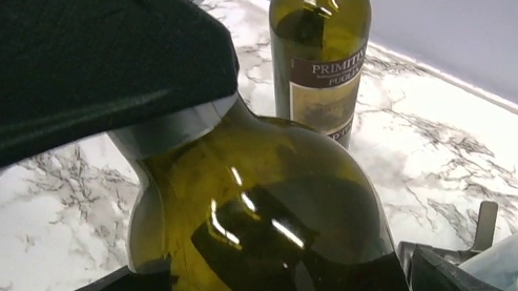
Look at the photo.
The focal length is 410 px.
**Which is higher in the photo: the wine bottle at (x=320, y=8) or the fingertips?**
the wine bottle at (x=320, y=8)

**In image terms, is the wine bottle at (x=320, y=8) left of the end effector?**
no

